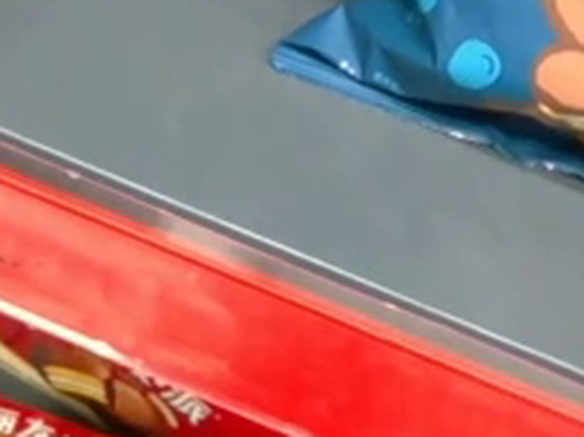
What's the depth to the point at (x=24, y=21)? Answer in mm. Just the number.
299
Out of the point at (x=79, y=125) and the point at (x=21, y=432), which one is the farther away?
point at (x=21, y=432)
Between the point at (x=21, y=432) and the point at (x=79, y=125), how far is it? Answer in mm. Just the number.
310
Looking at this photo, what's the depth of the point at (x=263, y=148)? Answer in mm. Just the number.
291
